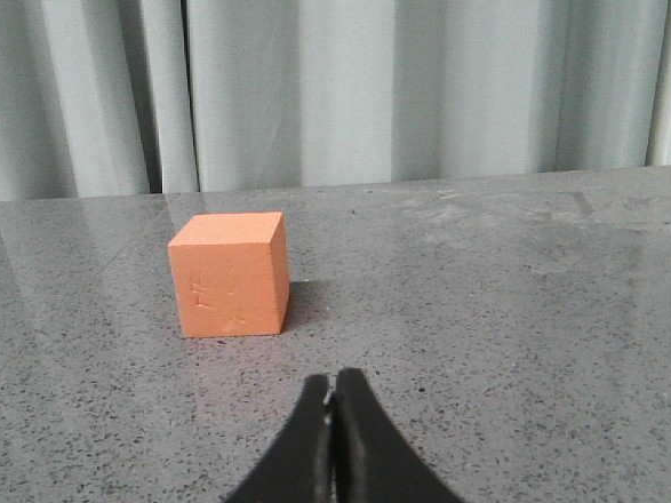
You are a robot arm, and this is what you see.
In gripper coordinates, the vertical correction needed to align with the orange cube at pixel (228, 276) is 5.3 cm down.
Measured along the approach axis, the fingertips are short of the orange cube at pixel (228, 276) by 20.8 cm.
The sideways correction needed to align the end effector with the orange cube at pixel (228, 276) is 6.6 cm to the left.
